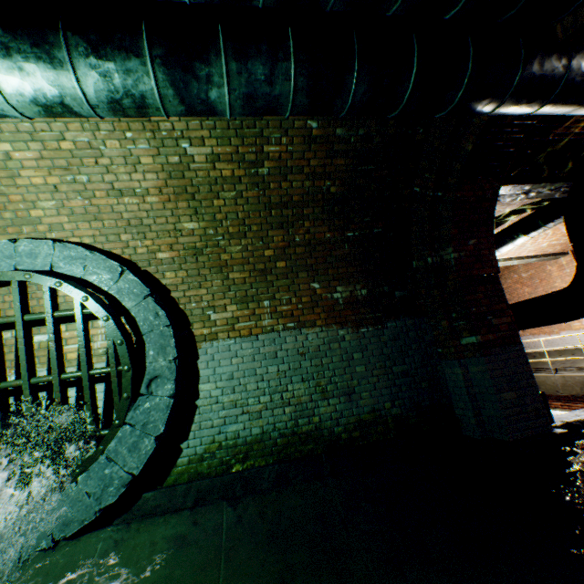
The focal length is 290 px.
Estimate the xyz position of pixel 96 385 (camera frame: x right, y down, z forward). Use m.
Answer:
(-2.47, 1.18, 3.69)

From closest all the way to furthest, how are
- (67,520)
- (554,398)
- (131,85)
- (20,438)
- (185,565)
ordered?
(131,85), (185,565), (67,520), (20,438), (554,398)

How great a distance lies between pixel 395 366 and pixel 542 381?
411 inches

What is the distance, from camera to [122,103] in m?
2.15

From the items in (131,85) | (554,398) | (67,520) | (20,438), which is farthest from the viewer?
(554,398)

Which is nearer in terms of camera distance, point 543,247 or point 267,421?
point 267,421

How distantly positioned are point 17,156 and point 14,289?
4.87 ft

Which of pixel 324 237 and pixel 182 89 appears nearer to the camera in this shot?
pixel 182 89

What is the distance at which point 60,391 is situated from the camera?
3.31m

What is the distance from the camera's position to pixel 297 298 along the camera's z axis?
170 inches

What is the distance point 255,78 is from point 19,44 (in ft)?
4.85

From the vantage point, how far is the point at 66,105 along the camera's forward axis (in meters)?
2.10

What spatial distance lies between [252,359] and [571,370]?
501 inches

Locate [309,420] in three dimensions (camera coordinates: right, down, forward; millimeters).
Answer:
(240, 1729, 3938)

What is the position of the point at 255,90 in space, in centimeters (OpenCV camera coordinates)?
(-28, -154, 223)

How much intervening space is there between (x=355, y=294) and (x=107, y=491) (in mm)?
3889

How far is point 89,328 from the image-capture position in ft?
12.6

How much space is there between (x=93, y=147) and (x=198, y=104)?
1.90 metres

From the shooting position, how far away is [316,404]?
400 cm

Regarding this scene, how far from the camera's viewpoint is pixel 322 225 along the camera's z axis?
437 centimetres

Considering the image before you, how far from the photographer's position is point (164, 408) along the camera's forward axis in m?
3.47

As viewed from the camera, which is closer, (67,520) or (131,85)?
(131,85)

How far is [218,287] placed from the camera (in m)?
4.17
